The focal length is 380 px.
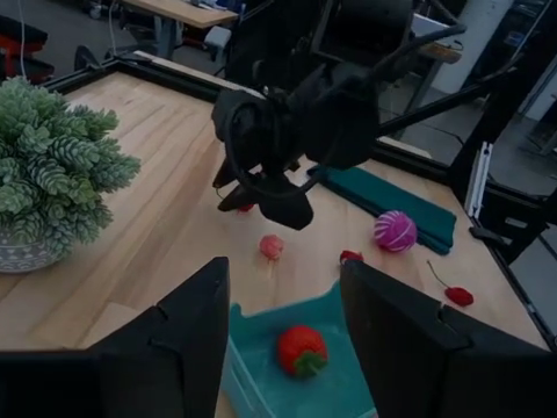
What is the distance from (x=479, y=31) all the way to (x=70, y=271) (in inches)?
220.09

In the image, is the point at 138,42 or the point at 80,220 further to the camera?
the point at 138,42

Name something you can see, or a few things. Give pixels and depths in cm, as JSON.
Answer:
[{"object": "tub", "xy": [283, 337], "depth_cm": 30.3}]

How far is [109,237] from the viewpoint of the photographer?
355 millimetres

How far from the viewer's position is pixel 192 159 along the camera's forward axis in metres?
0.538

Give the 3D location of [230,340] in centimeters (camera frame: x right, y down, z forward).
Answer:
(-3.2, 8.6, 24.3)

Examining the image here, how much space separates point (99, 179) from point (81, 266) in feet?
0.297

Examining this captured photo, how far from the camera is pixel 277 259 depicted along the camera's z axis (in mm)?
418

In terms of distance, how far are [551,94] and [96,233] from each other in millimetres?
6098

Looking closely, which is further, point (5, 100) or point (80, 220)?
point (80, 220)

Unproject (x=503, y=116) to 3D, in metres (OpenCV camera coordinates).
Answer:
(0.411, -0.170, 0.719)

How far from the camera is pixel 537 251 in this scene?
9.555 feet

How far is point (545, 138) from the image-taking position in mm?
4838

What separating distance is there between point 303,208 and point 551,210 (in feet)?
2.274

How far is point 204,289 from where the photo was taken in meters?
0.082

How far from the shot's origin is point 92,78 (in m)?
0.650

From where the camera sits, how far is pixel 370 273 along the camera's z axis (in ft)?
0.312

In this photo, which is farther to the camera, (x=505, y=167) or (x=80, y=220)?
(x=505, y=167)
